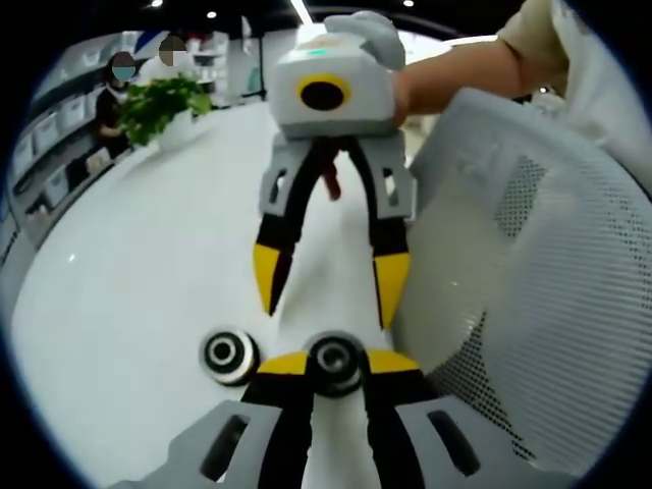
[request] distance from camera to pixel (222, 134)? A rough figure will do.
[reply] It's about 58 cm away.
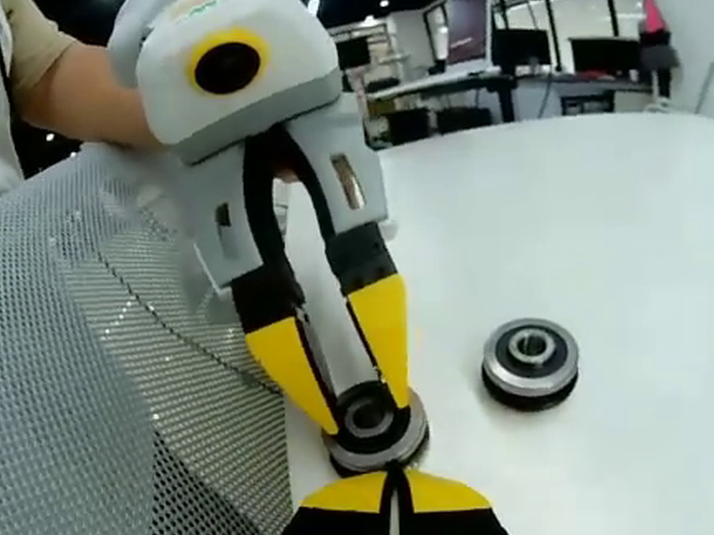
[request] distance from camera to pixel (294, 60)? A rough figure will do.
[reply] It's about 10 cm away.
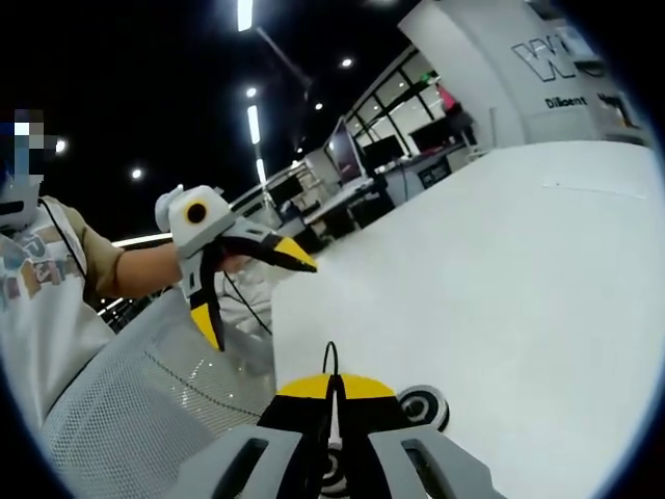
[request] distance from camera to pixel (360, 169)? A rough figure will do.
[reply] It's about 65 cm away.
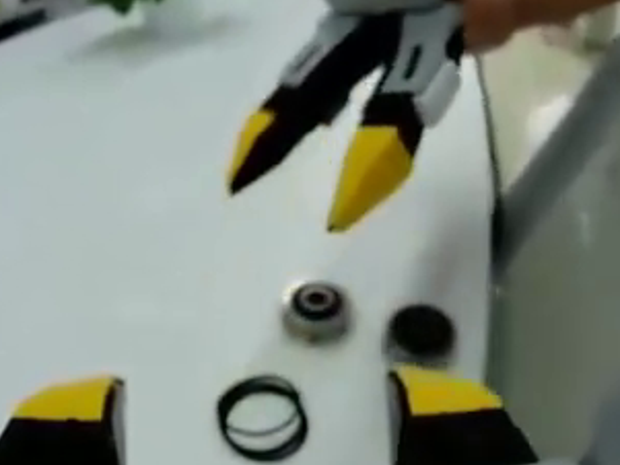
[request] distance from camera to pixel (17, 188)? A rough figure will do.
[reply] It's about 37 cm away.
